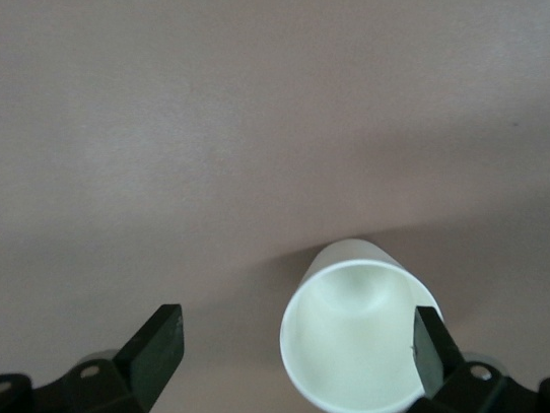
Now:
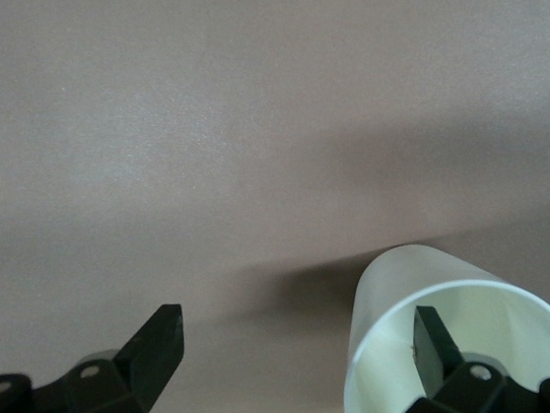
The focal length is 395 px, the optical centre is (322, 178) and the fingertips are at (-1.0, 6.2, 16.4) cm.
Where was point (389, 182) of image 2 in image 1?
[333, 189]
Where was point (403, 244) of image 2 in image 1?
[344, 238]
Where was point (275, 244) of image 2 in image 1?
[247, 240]
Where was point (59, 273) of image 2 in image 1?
[81, 268]
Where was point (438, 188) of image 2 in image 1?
[374, 192]
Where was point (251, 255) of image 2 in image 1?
[229, 250]
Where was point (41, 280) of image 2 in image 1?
[66, 274]
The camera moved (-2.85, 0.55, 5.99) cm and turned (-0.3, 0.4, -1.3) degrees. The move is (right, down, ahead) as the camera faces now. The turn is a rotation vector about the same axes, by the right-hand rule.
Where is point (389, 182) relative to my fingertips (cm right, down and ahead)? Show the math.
Match in image 1: (333, 189)
Lens distortion: small
Without the rotation = (333, 189) rotated by (0.3, -0.4, 1.3) degrees = (330, 187)
Disparity in x = 330 − 389 = -59 px
Pixels from centre = 330 − 322 = 8 px
Depth = (focal length × move right − pixels from centre × move ahead) ÷ disparity = (395 × (-2.85) − 8 × 5.99) ÷ (-59) = (-1125.75 − 47.92) ÷ (-59) = -1173.67 ÷ (-59) = 19.9 cm
Right of the camera = (x − centre x) × depth ÷ focal length = (389 − 322) × 19.9 ÷ 395 = 3.4 cm
Down from the camera = (y − centre y) × depth ÷ focal length = (182 − 178) × 19.9 ÷ 395 = 0.2 cm
Offset = (right, down, depth) − fingertips = (3.4, 0.2, 19.9) − (-1.0, 6.2, 16.4) = (4.4, -6.0, 3.5) cm
Would the fingertips close on that exact spot? no
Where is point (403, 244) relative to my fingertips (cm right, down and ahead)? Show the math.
Match in image 1: (344, 238)
Lens distortion: small
Without the rotation = (344, 238) rotated by (0.3, -0.4, 1.3) degrees = (340, 236)
Disparity in x = 340 − 403 = -63 px
Pixels from centre = 340 − 322 = 18 px
Depth = (focal length × move right − pixels from centre × move ahead) ÷ disparity = (395 × (-2.85) − 18 × 5.99) ÷ (-63) = (-1125.75 − 107.82) ÷ (-63) = -1233.57 ÷ (-63) = 19.6 cm
Right of the camera = (x − centre x) × depth ÷ focal length = (403 − 322) × 19.6 ÷ 395 = 4.0 cm
Down from the camera = (y − centre y) × depth ÷ focal length = (244 − 178) × 19.6 ÷ 395 = 3.3 cm
Offset = (right, down, depth) − fingertips = (4.0, 3.3, 19.6) − (-1.0, 6.2, 16.4) = (5.0, -2.9, 3.2) cm
Would the fingertips close on that exact spot? no
